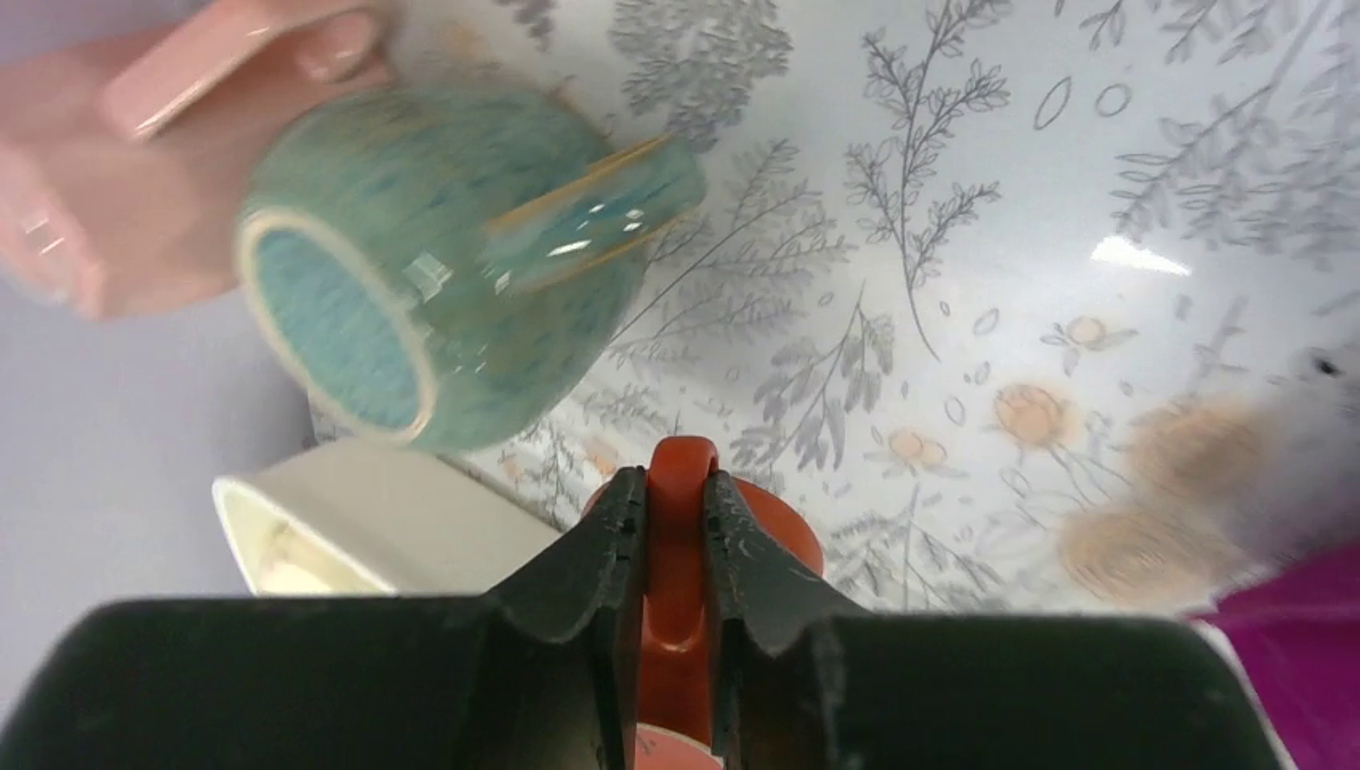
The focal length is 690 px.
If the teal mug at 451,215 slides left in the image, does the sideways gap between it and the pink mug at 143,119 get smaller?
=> Yes
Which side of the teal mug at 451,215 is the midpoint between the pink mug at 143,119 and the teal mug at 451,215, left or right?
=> Left
